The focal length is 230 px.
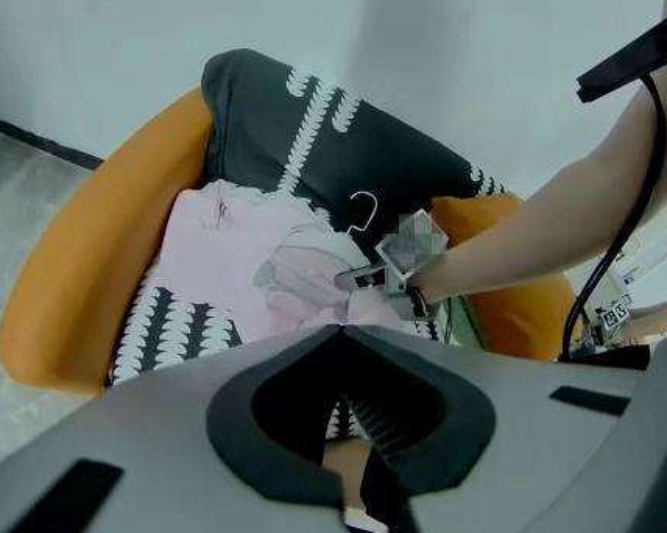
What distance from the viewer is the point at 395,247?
1.103ft

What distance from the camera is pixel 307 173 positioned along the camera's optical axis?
0.559m

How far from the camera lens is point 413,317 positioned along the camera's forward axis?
378 mm

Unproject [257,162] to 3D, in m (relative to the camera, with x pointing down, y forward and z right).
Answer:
(-0.254, 0.534, -0.193)

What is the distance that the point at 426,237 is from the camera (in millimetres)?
323

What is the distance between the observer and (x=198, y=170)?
19.46 inches

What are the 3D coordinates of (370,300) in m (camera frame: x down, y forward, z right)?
(0.062, 0.430, 0.066)

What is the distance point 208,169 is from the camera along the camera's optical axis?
520 mm

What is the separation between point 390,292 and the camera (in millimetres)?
369

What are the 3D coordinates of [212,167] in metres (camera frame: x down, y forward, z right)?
(-0.240, 0.521, -0.310)

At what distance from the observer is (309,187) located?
0.584 metres

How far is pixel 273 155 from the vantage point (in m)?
0.523

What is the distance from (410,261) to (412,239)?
31mm
